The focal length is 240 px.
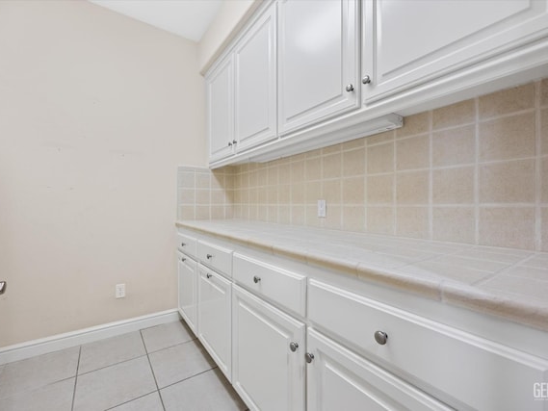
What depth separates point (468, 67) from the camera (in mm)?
690

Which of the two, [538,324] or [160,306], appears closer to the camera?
[538,324]

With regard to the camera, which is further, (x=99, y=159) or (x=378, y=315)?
(x=99, y=159)

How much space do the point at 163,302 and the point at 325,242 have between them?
1731mm

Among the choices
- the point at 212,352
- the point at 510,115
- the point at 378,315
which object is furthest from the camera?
the point at 212,352

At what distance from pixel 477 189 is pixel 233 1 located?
181cm

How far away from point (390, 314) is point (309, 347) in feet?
1.10

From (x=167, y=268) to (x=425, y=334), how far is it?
2032 mm

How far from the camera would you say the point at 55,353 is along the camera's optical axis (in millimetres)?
1602

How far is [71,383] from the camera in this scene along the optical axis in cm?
134

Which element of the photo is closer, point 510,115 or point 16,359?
point 510,115

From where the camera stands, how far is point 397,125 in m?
1.06

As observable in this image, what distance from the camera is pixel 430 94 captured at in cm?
78

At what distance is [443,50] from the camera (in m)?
0.73

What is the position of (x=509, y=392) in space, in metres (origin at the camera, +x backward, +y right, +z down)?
(-0.41, 0.38, 0.30)

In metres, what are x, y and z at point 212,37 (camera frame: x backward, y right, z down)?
(-1.95, -0.51, -1.38)

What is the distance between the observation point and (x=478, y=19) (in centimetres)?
66

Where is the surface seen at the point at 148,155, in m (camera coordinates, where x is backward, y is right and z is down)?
(-1.98, -1.06, -0.42)

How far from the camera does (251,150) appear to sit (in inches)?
63.1

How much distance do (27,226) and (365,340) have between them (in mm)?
2123

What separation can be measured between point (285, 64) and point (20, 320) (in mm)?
2338

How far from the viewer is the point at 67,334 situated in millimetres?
1675

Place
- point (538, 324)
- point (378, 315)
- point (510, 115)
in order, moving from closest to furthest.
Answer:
point (538, 324), point (378, 315), point (510, 115)
